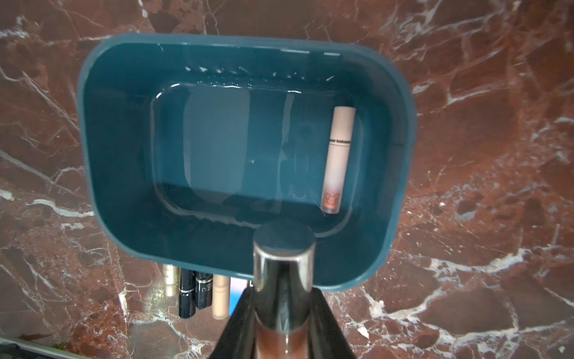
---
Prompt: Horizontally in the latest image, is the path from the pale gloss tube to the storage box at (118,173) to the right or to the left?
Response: left

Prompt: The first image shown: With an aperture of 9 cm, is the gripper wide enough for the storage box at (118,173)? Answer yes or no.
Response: no

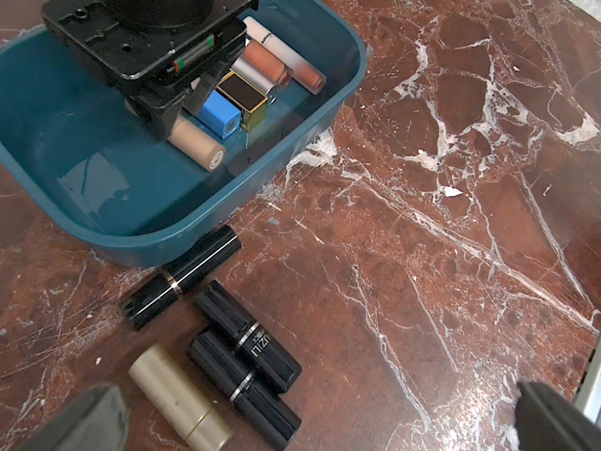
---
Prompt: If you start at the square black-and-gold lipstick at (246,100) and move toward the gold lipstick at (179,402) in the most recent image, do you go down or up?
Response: down

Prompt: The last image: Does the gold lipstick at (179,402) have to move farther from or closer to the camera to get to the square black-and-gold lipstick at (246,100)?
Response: farther

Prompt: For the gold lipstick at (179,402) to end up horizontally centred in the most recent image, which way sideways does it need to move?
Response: right

